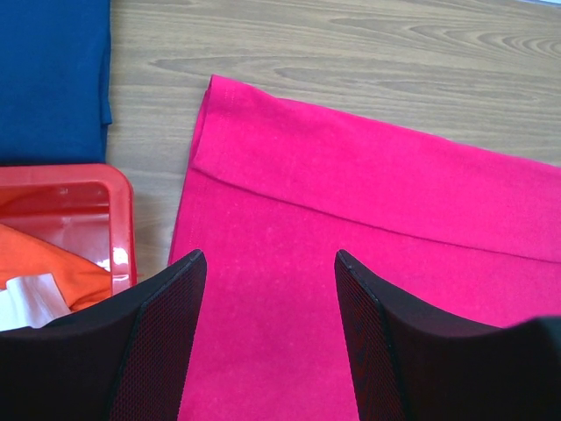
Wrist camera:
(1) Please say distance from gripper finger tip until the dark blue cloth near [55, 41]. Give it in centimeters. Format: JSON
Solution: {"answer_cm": 28.2}
